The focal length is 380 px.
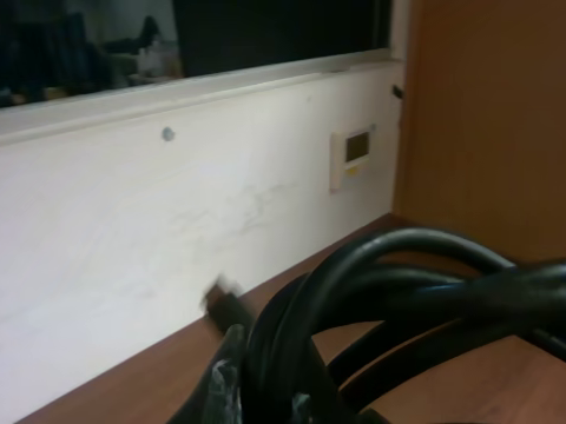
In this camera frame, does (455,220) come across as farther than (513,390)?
Yes

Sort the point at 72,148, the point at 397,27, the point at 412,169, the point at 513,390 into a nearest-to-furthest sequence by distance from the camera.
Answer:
the point at 72,148
the point at 513,390
the point at 397,27
the point at 412,169

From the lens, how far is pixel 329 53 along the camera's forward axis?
30.44 inches

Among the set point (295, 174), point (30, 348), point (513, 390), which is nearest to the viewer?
point (30, 348)

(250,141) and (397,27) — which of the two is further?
(397,27)

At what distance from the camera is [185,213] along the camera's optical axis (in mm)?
586

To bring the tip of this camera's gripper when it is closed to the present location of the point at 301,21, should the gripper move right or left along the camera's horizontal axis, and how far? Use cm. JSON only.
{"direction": "right", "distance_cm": 3.6}

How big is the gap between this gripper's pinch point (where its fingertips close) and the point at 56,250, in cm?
47.2

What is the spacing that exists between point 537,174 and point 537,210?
71mm

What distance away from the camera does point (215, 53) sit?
0.608m

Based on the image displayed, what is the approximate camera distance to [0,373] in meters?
0.473

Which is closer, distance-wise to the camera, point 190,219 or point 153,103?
point 153,103

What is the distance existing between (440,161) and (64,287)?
2.511ft

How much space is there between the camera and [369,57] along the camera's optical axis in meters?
0.812

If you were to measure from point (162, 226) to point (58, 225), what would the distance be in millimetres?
140

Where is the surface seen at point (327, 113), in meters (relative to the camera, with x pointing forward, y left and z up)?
(0.728, -0.083, 0.187)

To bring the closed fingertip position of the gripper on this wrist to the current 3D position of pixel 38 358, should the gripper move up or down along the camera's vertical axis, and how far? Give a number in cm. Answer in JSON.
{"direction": "down", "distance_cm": 16.2}

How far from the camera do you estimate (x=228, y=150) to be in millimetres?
603

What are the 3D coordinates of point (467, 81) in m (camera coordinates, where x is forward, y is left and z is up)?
(0.760, -0.364, 0.257)

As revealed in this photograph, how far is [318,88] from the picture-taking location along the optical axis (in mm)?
695

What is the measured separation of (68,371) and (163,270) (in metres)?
0.190

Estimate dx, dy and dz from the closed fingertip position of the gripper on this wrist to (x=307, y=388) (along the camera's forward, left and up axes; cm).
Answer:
(-2.8, -0.7, 0.3)

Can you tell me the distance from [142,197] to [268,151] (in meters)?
0.230

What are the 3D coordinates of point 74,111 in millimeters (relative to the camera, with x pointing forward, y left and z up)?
(458, 253, 123)

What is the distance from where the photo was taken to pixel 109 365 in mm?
577

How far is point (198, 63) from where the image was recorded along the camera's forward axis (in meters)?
0.594

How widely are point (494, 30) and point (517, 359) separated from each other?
565 millimetres
